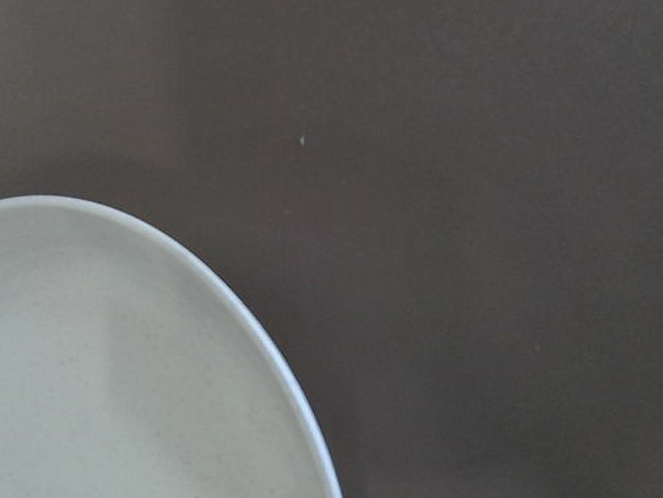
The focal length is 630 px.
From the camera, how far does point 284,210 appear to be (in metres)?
0.190

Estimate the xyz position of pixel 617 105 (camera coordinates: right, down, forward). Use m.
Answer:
(0.071, -0.036, 0.162)

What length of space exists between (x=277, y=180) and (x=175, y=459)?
8.8 cm

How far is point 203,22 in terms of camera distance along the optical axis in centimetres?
19.5

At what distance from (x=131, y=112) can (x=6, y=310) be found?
0.077m

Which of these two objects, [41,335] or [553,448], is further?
[41,335]

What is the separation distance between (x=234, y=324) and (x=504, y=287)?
7.6 cm

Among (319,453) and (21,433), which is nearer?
(319,453)

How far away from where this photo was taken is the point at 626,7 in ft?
0.524

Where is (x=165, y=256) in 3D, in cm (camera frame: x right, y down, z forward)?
(-4.9, 0.2, 18.2)

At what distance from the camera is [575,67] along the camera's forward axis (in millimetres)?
164

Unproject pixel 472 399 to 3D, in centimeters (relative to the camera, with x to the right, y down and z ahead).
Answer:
(3.9, 4.2, 17.7)

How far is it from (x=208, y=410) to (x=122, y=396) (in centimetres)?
2.9

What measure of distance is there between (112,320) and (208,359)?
0.112ft

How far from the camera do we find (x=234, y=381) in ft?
0.586

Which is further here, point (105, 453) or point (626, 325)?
point (105, 453)

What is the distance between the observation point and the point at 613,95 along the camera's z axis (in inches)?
6.37

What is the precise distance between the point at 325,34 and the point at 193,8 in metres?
0.046

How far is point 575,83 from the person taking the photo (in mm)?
164

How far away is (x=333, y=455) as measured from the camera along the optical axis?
7.49 inches

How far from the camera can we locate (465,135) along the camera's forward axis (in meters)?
0.173
